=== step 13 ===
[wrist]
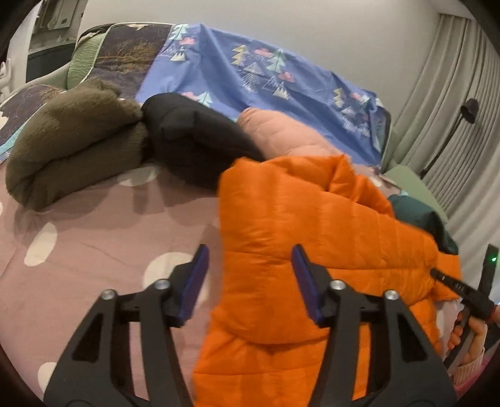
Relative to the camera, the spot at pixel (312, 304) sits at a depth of 0.071 m.
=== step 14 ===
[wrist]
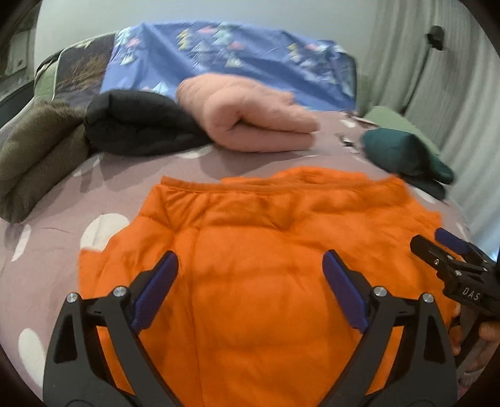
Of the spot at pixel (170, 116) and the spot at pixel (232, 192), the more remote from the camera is the spot at pixel (170, 116).
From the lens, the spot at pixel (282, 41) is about 0.792 m away.
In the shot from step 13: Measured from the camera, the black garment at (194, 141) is 0.215 m away.
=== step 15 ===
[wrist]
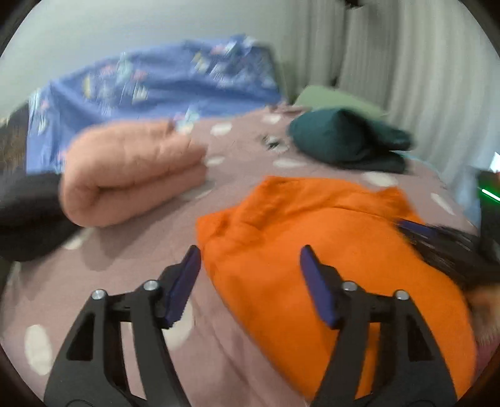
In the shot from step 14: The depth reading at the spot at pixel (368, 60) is 1.009 m.
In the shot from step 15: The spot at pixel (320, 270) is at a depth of 0.088 m.
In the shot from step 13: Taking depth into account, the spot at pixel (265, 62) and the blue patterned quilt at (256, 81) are 0.136 m apart.
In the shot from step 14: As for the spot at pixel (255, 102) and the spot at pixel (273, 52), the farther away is the spot at pixel (273, 52).
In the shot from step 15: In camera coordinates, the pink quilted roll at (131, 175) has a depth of 0.207 m.
